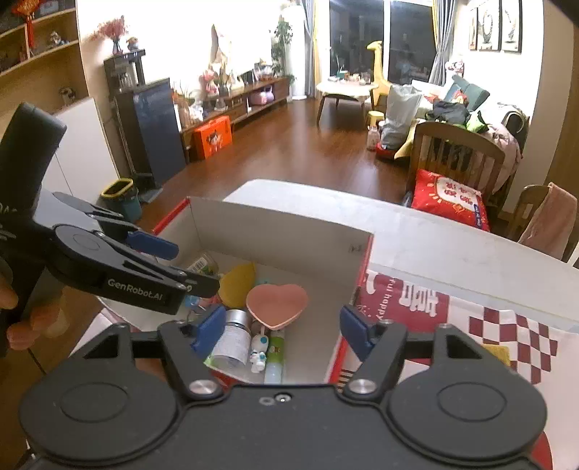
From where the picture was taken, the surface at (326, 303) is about 36.5 cm away.
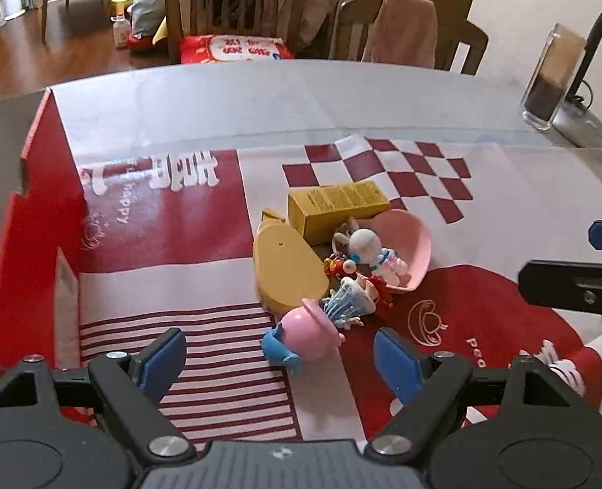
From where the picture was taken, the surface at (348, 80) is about 48.1 cm away.
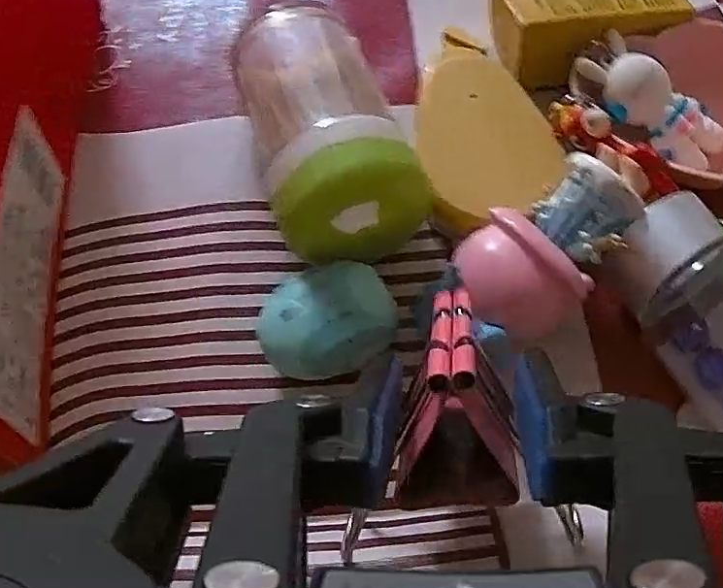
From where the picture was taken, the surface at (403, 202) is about 20.0 cm away.
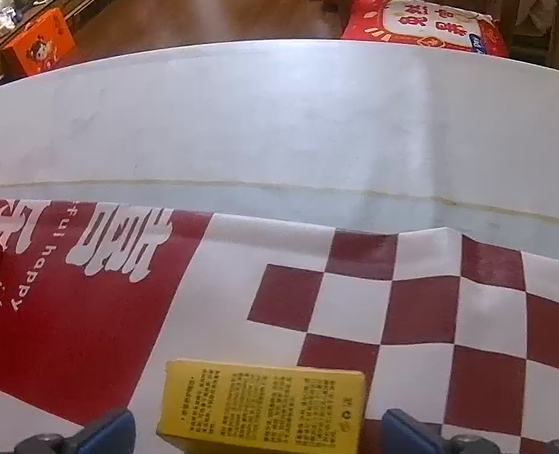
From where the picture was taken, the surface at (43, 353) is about 20.1 cm away.
